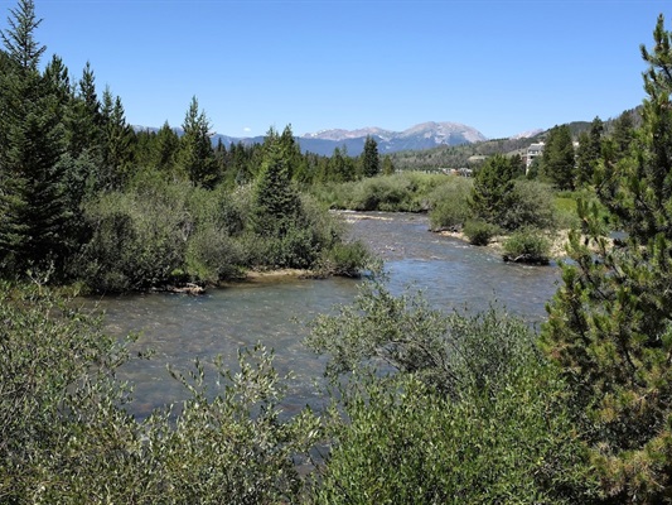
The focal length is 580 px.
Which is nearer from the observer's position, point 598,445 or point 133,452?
point 133,452

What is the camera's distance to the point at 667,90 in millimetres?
7206

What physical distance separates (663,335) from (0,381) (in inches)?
278

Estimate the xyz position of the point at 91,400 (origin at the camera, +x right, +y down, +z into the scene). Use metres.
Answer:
(-2.47, 1.50, 5.84)

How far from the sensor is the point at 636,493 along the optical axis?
6262 millimetres

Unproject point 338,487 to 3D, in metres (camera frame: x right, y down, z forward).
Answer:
(0.02, 2.27, 5.58)

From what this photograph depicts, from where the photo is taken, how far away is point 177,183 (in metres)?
37.4

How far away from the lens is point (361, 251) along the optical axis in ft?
104

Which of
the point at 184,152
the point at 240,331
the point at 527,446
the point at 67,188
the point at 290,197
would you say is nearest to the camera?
the point at 527,446

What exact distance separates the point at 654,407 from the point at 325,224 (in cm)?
2832

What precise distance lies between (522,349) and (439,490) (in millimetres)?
4400

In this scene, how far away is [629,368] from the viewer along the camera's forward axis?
665cm

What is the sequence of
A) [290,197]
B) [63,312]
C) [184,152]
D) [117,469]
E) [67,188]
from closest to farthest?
[117,469]
[63,312]
[67,188]
[290,197]
[184,152]

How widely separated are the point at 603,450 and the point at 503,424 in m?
1.26

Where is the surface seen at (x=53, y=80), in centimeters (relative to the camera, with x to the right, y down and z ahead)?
(-1898, -1157, 3880)

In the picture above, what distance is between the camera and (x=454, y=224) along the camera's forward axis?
54519mm

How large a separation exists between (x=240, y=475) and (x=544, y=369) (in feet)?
13.9

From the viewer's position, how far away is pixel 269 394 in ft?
19.6

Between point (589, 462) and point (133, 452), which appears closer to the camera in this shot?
point (133, 452)

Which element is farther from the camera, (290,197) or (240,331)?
(290,197)

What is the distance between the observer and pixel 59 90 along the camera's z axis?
41.2 meters

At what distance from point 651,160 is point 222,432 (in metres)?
5.81

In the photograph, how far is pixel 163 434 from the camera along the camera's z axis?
18.1 ft
